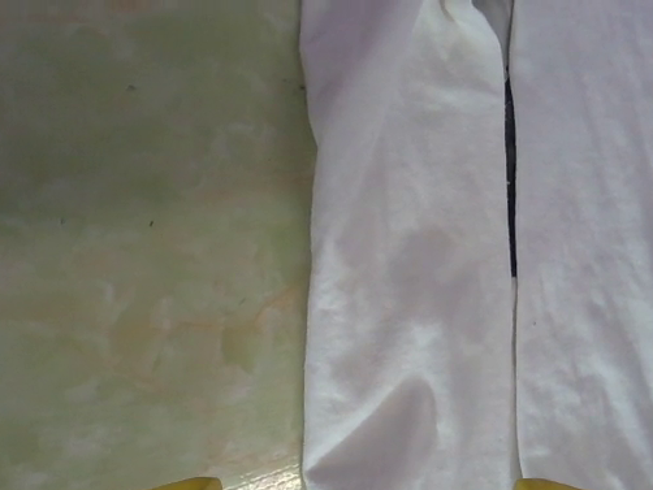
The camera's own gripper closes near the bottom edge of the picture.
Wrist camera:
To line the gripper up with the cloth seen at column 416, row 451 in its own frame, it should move 2.3 centimeters to the right and 10.1 centimeters down.
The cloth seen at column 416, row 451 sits 15.0 centimeters from the gripper's fingertips.
